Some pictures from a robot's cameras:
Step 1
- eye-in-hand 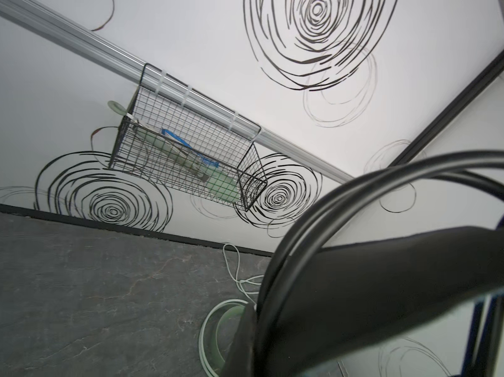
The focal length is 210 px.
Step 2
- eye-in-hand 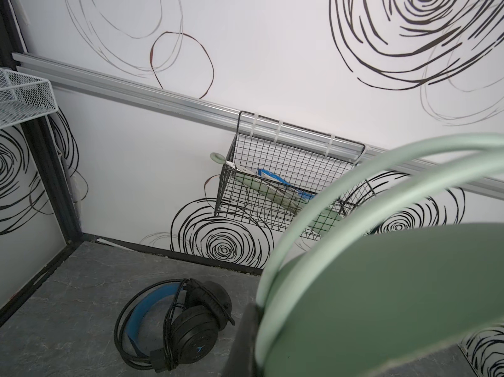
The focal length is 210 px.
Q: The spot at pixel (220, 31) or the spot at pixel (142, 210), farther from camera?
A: spot at pixel (142, 210)
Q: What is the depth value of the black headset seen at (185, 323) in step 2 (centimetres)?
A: 40.8
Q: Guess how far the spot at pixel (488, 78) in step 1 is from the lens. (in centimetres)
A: 57.2
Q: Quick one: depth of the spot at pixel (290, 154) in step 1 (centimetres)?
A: 59.1
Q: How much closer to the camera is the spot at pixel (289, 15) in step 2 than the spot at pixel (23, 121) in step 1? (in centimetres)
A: 10.3
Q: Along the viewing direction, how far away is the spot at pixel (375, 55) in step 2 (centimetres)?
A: 36.7
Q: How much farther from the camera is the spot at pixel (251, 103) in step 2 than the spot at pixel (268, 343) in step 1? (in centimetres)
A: 37.2
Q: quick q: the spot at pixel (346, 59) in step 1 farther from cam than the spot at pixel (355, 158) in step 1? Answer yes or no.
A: No
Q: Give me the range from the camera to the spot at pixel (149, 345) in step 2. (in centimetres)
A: 44.8
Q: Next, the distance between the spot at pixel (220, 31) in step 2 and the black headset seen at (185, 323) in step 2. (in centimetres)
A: 50.8
